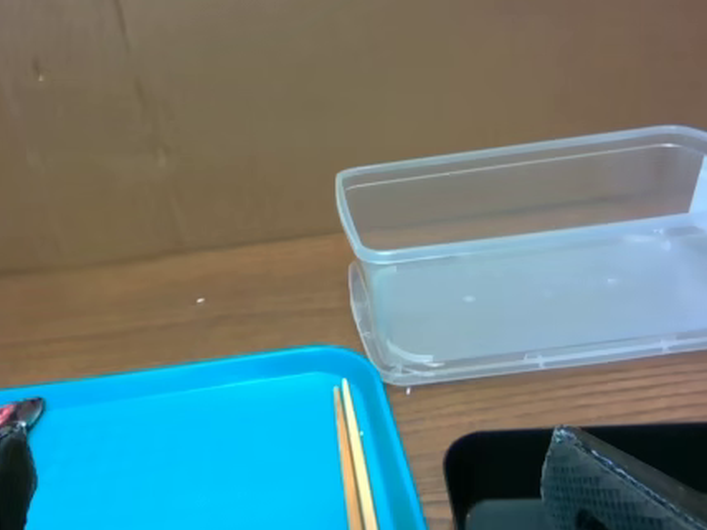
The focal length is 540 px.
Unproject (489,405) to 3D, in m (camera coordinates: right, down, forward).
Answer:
(0.087, 0.091, 0.364)

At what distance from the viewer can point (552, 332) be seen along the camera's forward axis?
389 millimetres

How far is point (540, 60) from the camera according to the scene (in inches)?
22.47

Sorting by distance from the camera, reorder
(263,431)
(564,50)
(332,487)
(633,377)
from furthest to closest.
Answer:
(564,50), (633,377), (263,431), (332,487)

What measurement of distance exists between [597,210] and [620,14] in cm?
20.2

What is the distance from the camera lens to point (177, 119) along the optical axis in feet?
1.818

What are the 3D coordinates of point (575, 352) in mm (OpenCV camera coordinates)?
(152, 61, 395)

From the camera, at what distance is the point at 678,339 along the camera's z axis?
399mm

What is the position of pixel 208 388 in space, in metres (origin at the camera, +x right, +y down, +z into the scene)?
(-0.110, 0.093, 0.395)

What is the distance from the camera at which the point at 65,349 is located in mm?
461

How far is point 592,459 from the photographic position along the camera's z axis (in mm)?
86

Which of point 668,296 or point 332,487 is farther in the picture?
point 668,296

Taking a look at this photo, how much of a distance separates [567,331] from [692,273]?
0.280 ft

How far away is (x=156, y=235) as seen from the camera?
2.020ft

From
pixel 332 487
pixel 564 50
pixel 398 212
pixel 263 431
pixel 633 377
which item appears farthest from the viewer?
pixel 564 50

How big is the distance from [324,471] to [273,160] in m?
0.367

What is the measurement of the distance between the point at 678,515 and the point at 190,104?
0.560 m

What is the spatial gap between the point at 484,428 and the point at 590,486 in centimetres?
27.2

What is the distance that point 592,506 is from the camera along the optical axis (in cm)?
8.6

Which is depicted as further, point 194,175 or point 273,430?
point 194,175

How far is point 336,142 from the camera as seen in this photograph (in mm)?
588

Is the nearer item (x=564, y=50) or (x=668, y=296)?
(x=668, y=296)

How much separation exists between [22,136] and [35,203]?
0.264ft
